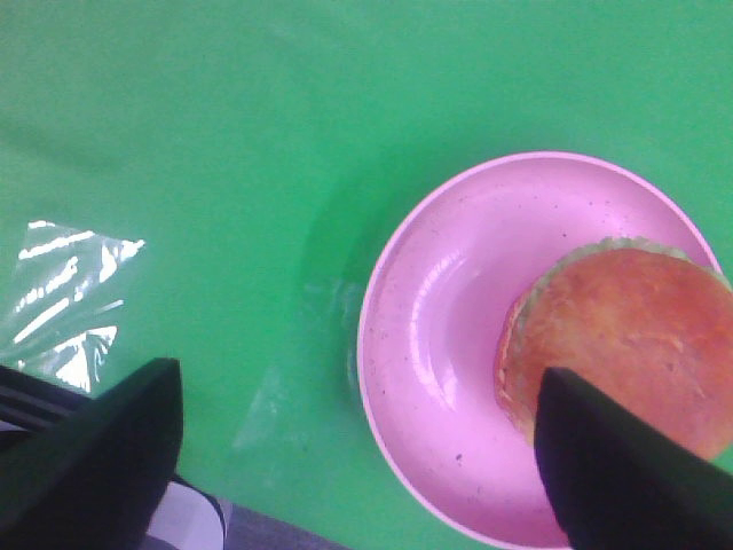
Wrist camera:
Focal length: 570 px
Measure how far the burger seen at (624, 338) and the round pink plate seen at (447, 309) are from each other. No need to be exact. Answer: Around 10 cm
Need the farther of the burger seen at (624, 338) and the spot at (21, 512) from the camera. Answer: The burger seen at (624, 338)
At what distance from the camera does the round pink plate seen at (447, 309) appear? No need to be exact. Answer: Around 32 cm
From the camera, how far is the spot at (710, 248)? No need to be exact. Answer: Around 35 cm
